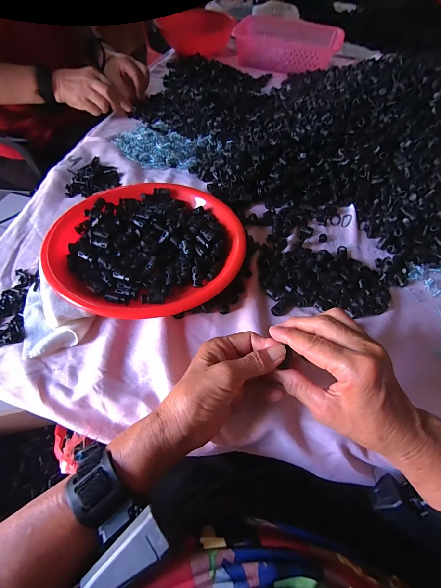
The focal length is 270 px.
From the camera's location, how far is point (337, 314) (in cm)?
25.3

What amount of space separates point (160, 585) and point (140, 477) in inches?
2.89

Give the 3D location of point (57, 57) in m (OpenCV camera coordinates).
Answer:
(-0.370, -0.535, 0.615)

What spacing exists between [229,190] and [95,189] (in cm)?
22.5

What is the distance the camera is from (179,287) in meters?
0.34

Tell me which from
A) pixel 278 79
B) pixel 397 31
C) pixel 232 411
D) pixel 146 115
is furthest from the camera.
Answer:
pixel 397 31

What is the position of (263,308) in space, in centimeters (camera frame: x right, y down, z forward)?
(5.6, 1.9, 35.4)

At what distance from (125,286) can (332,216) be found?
35.2 cm

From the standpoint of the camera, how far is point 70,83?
53.7 centimetres

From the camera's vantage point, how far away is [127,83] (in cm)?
61.7

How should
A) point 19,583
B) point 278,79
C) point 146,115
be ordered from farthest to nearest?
1. point 278,79
2. point 146,115
3. point 19,583

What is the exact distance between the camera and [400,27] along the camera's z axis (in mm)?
867

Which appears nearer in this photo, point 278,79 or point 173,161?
point 173,161

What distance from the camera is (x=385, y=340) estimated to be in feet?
1.11

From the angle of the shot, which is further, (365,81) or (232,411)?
(365,81)

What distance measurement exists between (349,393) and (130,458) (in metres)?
0.18

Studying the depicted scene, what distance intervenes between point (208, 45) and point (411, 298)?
0.93 m

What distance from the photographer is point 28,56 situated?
1.861ft

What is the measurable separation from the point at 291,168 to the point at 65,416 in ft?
1.61

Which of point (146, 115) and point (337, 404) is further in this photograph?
point (146, 115)

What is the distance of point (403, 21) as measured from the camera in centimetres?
87.2

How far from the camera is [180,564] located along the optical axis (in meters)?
0.21

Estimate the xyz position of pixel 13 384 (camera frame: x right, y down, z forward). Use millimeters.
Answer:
(-218, 96, 287)
